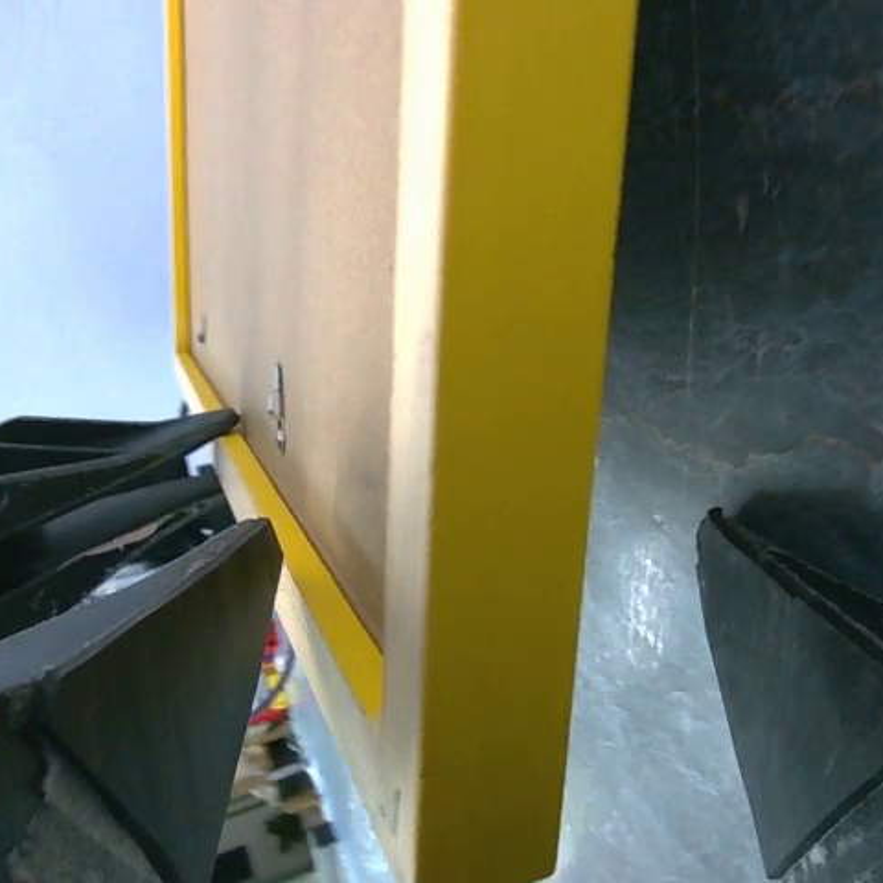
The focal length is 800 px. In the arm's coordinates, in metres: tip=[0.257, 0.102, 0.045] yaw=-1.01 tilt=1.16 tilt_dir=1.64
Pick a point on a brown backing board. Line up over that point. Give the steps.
Brown backing board: pixel (295, 63)
Going straight down, the gripper lands at: (664, 487)
Offset right in the picture ≈ -0.100 m
Offset up in the picture ≈ 0.080 m
Picture right, in the arm's axes = (cos(yaw), sin(yaw)) = (cos(-1.01), sin(-1.01)) = (0.532, -0.847)
Picture up, in the arm's axes = (-sin(yaw), cos(yaw)) = (0.847, 0.532)
Move = offset right × picture right + offset up × picture up = -0.100 × (0.532, -0.847) + 0.080 × (0.847, 0.532) = (0.015, 0.127) m
Goal = tip + move = (0.257, 0.102) + (0.015, 0.127) = (0.272, 0.229) m
Distance to move = √(0.015² + 0.127²) = 0.128 m
Lined up before moving (within 0.02 m)? 0.128 ≥ 0.02, so no
